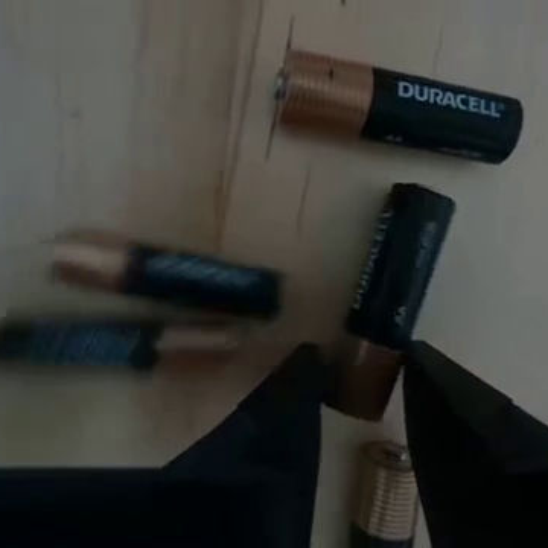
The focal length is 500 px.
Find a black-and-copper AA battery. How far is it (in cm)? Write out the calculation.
Location: (347, 98)
Opposite edges: (278, 84), (519, 130)
Size in the image = sqrt((519 - 278)^2 + (130 - 84)^2) = 245 px
Physical size: about 4.7 cm
Distance from the camera = focal length * physical size / size in the image = 500 * 4.7 / 245 = 9.6 cm
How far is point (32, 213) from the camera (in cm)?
9.2
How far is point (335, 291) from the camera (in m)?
0.105
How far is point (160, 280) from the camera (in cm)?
9.3
